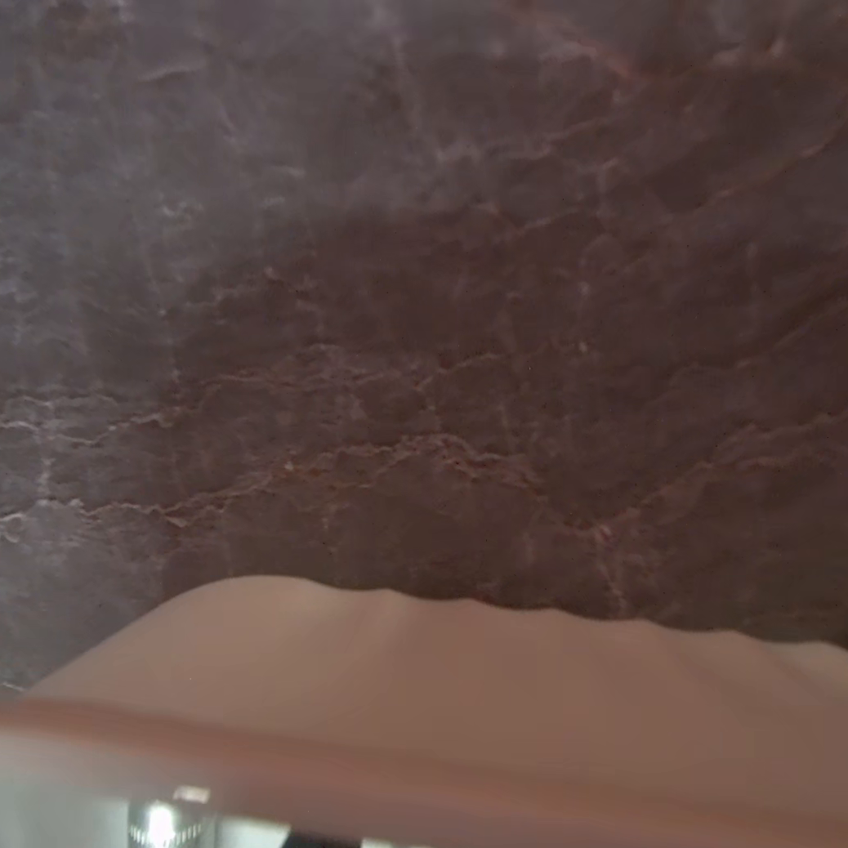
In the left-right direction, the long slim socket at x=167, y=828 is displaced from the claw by 5.1 centimeters to the left.
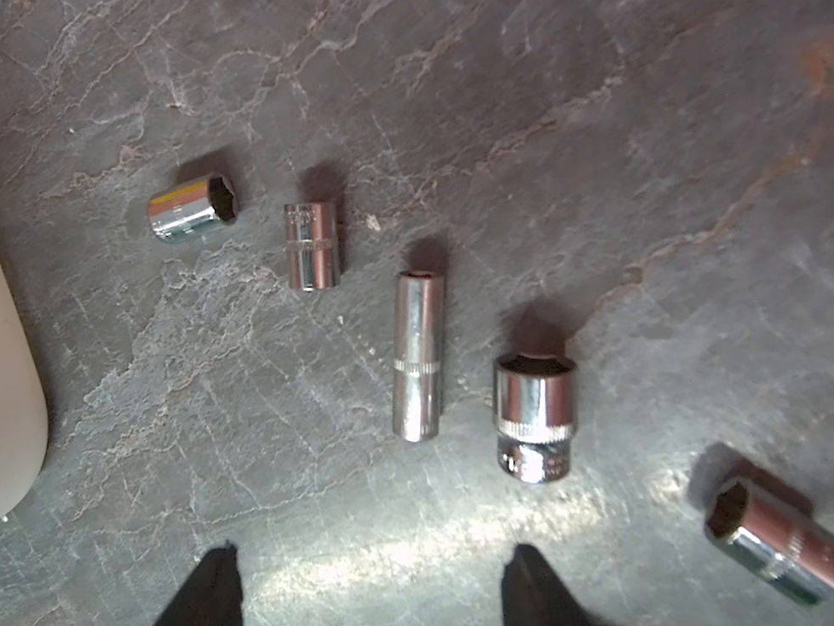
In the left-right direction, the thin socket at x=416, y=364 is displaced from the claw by 1.5 centimeters to the right.
